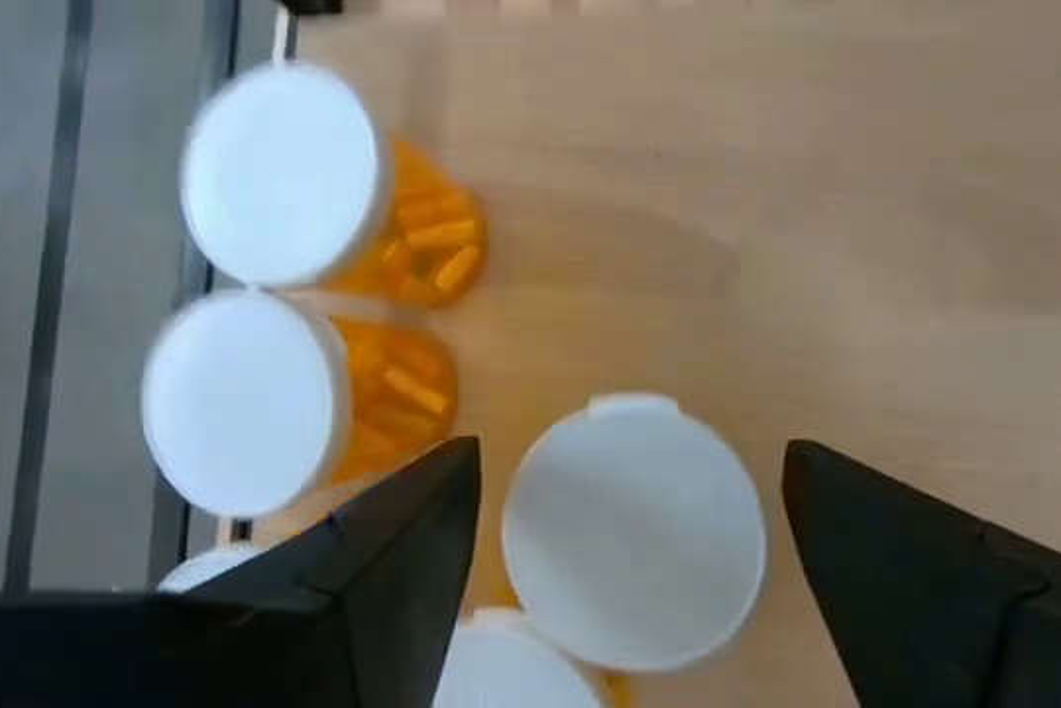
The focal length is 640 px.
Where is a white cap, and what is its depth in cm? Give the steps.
Position in the image: (244, 374)
Opposite edges: (246, 290), (246, 516)
Apparent size = 516 - 290 = 226 px
Real size ~ 4.2 cm
Depth = focal length * real size / apparent size = 640 * 4.2 / 226 = 11.9 cm
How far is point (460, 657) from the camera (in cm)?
10.4
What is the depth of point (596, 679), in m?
0.11
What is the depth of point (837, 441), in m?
0.15
